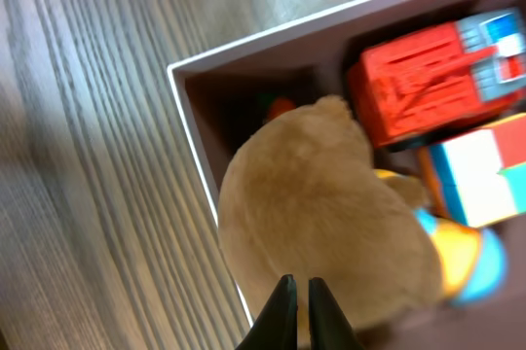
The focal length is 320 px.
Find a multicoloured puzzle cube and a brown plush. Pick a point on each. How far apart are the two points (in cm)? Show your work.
Multicoloured puzzle cube: at (490, 176), depth ≈ 16.6 cm
Brown plush: at (317, 222), depth ≈ 11.9 cm
Offset in the image plane ≈ 9.4 cm
Depth offset = 16.6 − 11.9 = 4.7 cm
Straight-line distance = √(offset in the image plane² + depth offset²) = √(9.4² + 4.7²) = 10.5 cm
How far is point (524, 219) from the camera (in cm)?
21.8
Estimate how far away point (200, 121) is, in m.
0.143
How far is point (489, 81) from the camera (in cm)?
14.5
